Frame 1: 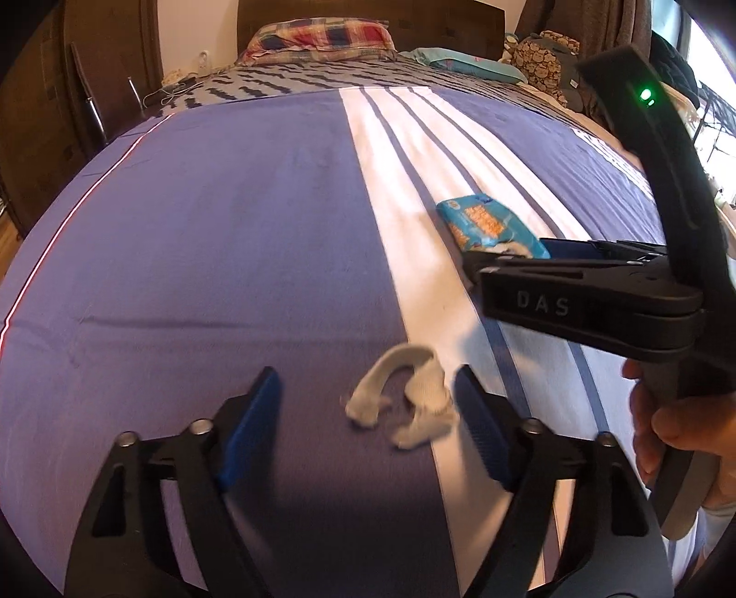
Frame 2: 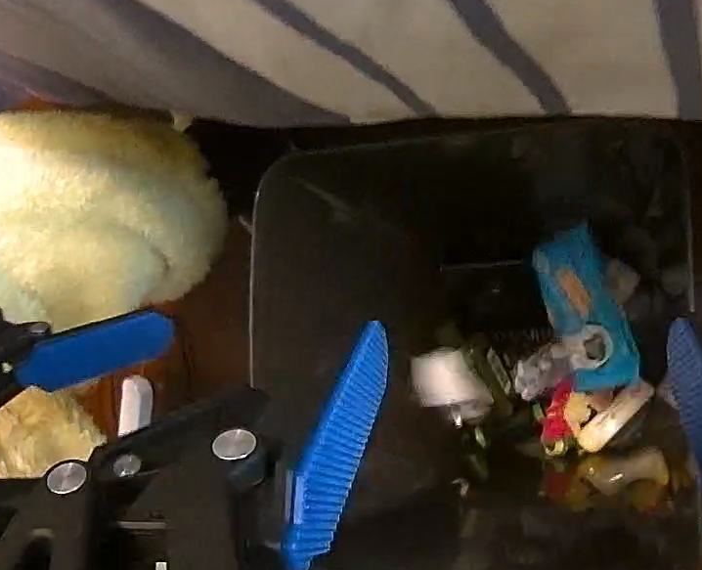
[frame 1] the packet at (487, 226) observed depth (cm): 16.6
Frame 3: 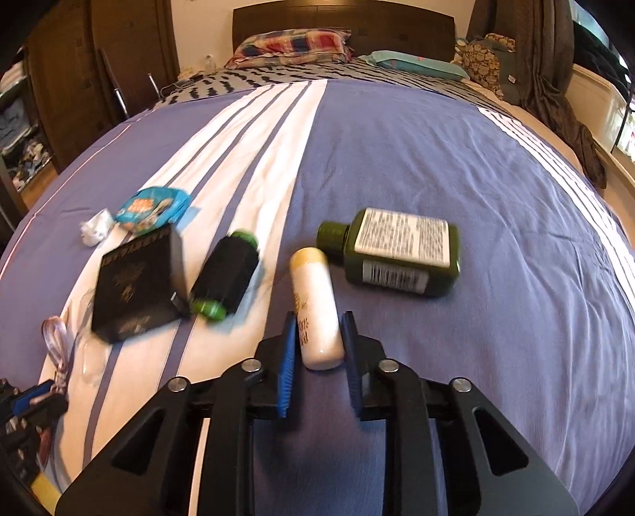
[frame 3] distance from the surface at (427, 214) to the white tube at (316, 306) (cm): 12.0
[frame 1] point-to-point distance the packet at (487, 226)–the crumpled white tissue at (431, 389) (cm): 11.5
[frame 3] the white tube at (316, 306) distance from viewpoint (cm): 11.3
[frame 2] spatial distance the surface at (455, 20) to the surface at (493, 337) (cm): 32.2
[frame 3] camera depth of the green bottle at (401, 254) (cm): 11.6
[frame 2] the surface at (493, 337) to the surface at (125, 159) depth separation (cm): 7.3
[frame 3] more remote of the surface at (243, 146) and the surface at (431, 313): surface at (243, 146)
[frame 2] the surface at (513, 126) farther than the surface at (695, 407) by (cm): 13.6
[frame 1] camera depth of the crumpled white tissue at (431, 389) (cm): 10.2
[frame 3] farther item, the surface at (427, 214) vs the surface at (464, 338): surface at (427, 214)
